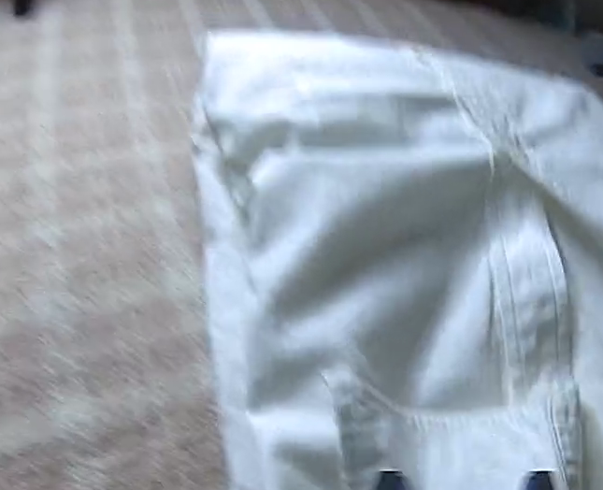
For the log: distance between the surface at (47, 372) and the surface at (153, 229)? Report lengths in mm.
The direct distance between the surface at (47, 372) and the surface at (153, 229) works out to 68 mm.

For the log: distance between the surface at (207, 231) and the surface at (151, 213)? Report lengths in mm.
The direct distance between the surface at (207, 231) and the surface at (151, 213) works out to 24 mm.

For the log: distance between the surface at (41, 355) and the surface at (422, 322)? Report lengths in mm.
The direct distance between the surface at (41, 355) and the surface at (422, 322) works out to 122 mm.

closer to camera: the surface at (151, 213) or the surface at (422, 322)?
Weighing the surface at (151, 213) against the surface at (422, 322) for camera distance, the nearer is the surface at (422, 322).

Say which is nearer to the lens: the surface at (329, 287) or the surface at (153, 229).
Depth-wise, of the surface at (329, 287) and the surface at (153, 229), the nearer is the surface at (329, 287).

Between the surface at (207, 231) and the surface at (41, 355), which is nearer the lens?
In the comparison between the surface at (41, 355) and the surface at (207, 231), the closer to the camera is the surface at (41, 355).

From the camera, how far is the surface at (47, 372)? Report lengths in mm.
From the viewpoint of this photo, the surface at (47, 372) is 159 mm away.

